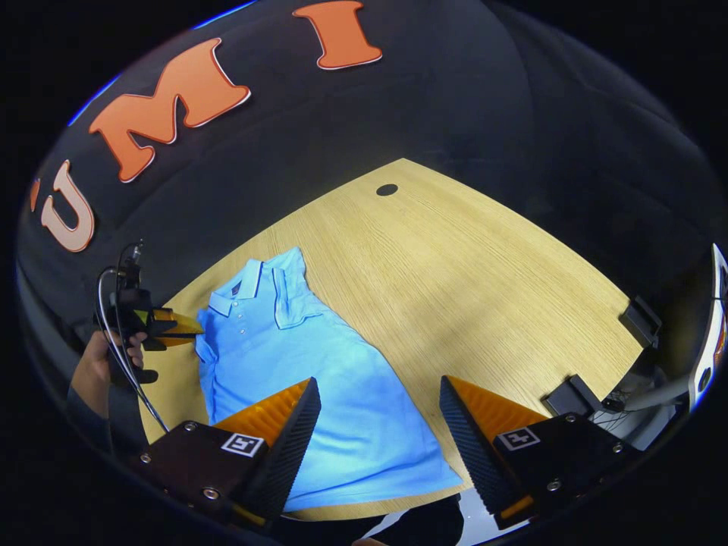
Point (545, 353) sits 0.210 m from the camera.
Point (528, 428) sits 0.058 m from the camera.
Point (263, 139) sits 0.419 m from the camera.
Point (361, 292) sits 0.371 m from the camera.
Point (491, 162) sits 0.656 m from the camera.
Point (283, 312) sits 0.376 m from the camera.
